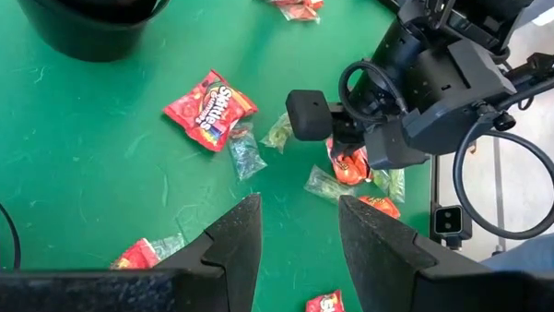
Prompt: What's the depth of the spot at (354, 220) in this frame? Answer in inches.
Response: 3.5 inches

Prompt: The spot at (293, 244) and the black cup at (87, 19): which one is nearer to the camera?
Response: the black cup at (87, 19)

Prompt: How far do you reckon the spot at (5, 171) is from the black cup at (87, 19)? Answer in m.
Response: 0.149 metres

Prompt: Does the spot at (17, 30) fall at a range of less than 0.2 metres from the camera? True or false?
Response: false

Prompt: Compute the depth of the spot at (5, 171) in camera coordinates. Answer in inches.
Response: 10.1 inches

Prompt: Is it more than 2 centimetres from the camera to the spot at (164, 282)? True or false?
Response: true

